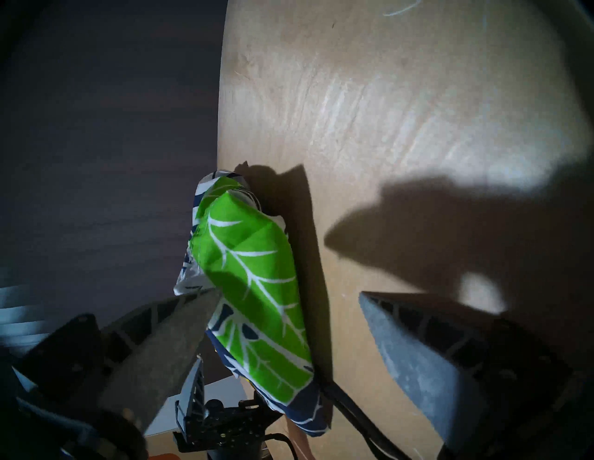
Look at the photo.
How far is the spot at (390, 324) from me, looking through this camera in cm? Answer in JSON.

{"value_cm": 7.7}

Which is at a greater distance from the camera, the spot at (418, 276) or the spot at (299, 63)? Answer in JSON.

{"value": "spot at (299, 63)"}

Given the spot at (306, 242) and the spot at (249, 106), return the one closer to the camera. Answer in JSON.

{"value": "spot at (306, 242)"}

Is it more than 20 centimetres from the camera to the spot at (226, 419)? Answer in JSON.

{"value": true}

How far back from the lens is the spot at (282, 326) in cm? Answer in JSON.

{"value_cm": 14.1}

